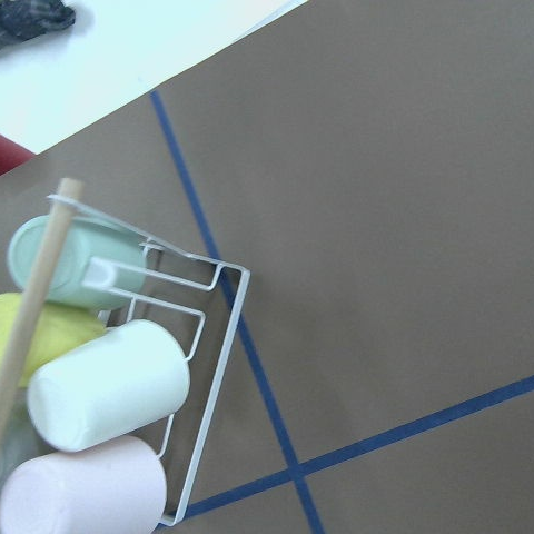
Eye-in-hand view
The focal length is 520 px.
- Does a 4.5 cm opening suffice to grasp the cup located at 120,383 across its width? Return a boolean.
- False
- Camera-to-cup located at 120,383 range?
- 32.5 cm
